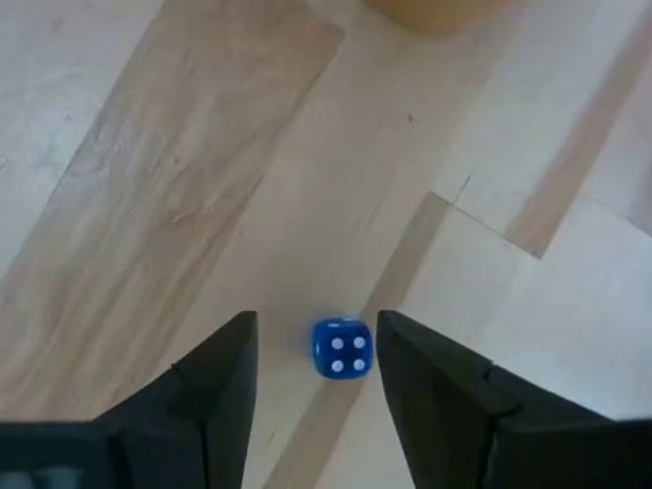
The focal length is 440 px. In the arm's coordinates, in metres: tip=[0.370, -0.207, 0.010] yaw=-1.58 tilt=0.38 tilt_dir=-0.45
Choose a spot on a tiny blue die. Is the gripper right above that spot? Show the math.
Tiny blue die: pixel (341, 349)
Where the gripper would land: (308, 315)
Offset right in the picture ≈ 0.007 m
Offset up in the picture ≈ -0.008 m
Picture right, in the arm's axes = (cos(yaw), sin(yaw)) = (cos(-1.58), sin(-1.58)) = (-0.009, -1.000)
Picture up, in the arm's axes = (-sin(yaw), cos(yaw)) = (1.000, -0.009)
Move = offset right × picture right + offset up × picture up = 0.007 × (-0.009, -1.000) + (-0.008) × (1.000, -0.009) = (-0.008, -0.007) m
Goal = tip + move = (0.370, -0.207) + (-0.008, -0.007) = (0.362, -0.214) m
Length of the move = √((-0.008)² + (-0.007)²) = 0.011 m
Lined up (within 0.02 m)? 0.011 < 0.02, so yes
